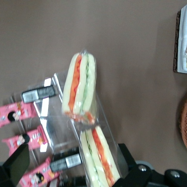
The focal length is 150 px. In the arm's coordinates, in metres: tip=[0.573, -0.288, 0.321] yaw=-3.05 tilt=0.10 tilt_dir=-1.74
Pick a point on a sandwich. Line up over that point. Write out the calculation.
Sandwich: at (79, 88)
Where the gripper would land: (77, 122)
Offset right in the image ≈ 0.005 m
Offset up in the image ≈ 0.059 m
Image right, in the arm's axes = (cos(yaw), sin(yaw)) = (cos(-3.05), sin(-3.05)) = (-0.996, -0.091)
Image up, in the arm's axes = (-sin(yaw), cos(yaw)) = (0.091, -0.996)
Move = offset right · image right + offset up · image up = 0.005 · (-0.996, -0.091) + 0.059 · (0.091, -0.996) = (0.000, -0.059) m
New position = tip + move = (0.573, -0.288) + (0.000, -0.059) = (0.573, -0.347) m
Length of the move = √(0.000² + (-0.059)²) = 0.059 m
Lined up before the move (within 0.02 m)? 0.059 ≥ 0.02, so no
